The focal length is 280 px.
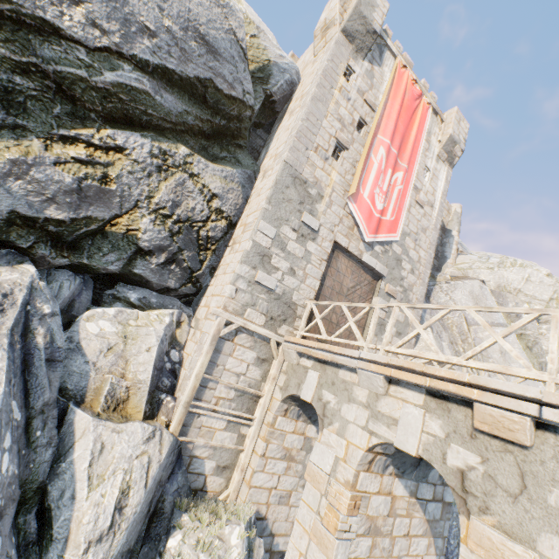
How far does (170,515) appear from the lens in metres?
6.42

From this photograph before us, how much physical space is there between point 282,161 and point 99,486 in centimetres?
937

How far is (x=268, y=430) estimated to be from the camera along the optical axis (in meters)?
7.79

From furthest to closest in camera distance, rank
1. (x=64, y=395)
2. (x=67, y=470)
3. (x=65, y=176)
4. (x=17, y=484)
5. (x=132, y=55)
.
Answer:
1. (x=132, y=55)
2. (x=65, y=176)
3. (x=64, y=395)
4. (x=67, y=470)
5. (x=17, y=484)

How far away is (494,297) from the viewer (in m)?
18.3

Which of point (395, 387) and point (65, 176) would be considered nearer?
point (395, 387)

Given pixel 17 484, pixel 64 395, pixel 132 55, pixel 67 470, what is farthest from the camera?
pixel 132 55

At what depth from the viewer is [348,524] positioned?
5.17m

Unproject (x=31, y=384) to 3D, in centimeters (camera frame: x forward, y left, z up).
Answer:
(509, 453, -192)

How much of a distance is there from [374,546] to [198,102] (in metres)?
12.6

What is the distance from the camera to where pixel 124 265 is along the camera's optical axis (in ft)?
24.7

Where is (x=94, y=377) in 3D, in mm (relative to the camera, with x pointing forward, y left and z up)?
(6289, 4157, -2211)

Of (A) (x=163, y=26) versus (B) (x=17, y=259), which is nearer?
(B) (x=17, y=259)

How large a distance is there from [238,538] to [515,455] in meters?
5.59

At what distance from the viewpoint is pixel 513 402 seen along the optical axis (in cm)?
378

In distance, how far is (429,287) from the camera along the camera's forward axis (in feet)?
54.8

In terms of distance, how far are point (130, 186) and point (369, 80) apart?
10775mm

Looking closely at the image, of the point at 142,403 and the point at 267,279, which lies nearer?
the point at 142,403

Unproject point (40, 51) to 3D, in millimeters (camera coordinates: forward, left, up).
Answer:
(5773, 4934, 4718)

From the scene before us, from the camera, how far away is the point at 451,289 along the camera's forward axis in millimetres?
16828

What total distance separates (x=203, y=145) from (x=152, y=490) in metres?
9.91

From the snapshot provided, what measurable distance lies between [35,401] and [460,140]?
19669mm

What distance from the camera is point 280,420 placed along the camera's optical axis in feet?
26.3
